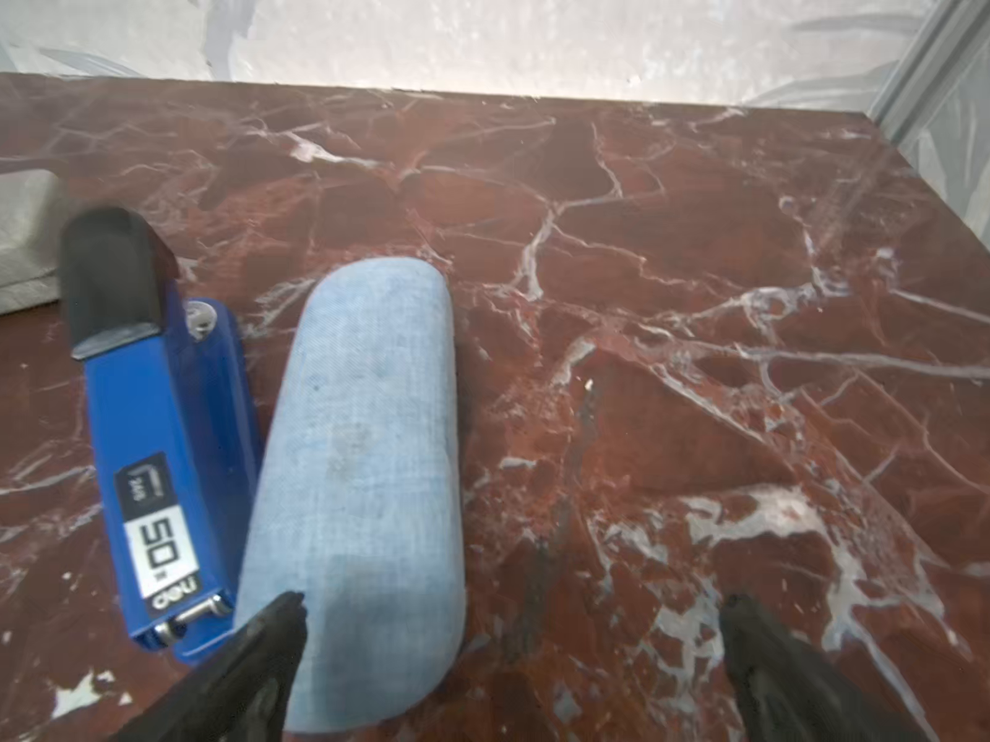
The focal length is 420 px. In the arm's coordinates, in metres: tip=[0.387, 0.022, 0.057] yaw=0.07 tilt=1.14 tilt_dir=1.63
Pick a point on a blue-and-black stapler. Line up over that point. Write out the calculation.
Blue-and-black stapler: pixel (161, 450)
Going straight down, the gripper lands at: (501, 647)
Error right in the image ≈ -0.099 m
Error up in the image ≈ 0.042 m
Image right, in the arm's axes = (cos(yaw), sin(yaw)) = (cos(0.07), sin(0.07)) = (0.998, 0.070)
Image up, in the arm's axes = (-sin(yaw), cos(yaw)) = (-0.070, 0.998)
Move = error right × image right + error up × image up = -0.099 × (0.998, 0.070) + 0.042 × (-0.070, 0.998) = (-0.102, 0.035) m
Goal = tip + move = (0.387, 0.022) + (-0.102, 0.035) = (0.285, 0.057) m
Length of the move = √((-0.102)² + 0.035²) = 0.108 m
Lined up before the move (within 0.02 m)? 0.108 ≥ 0.02, so no
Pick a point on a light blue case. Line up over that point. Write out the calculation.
Light blue case: pixel (367, 462)
Going straight down, the gripper lands at: (501, 647)
Error right in the image ≈ -0.041 m
Error up in the image ≈ 0.041 m
Image right, in the arm's axes = (cos(yaw), sin(yaw)) = (cos(0.07), sin(0.07)) = (0.998, 0.070)
Image up, in the arm's axes = (-sin(yaw), cos(yaw)) = (-0.070, 0.998)
Move = error right × image right + error up × image up = -0.041 × (0.998, 0.070) + 0.041 × (-0.070, 0.998) = (-0.044, 0.038) m
Goal = tip + move = (0.387, 0.022) + (-0.044, 0.038) = (0.343, 0.060) m
Length of the move = √((-0.044)² + 0.038²) = 0.058 m
Lined up before the move (within 0.02 m)? 0.058 ≥ 0.02, so no
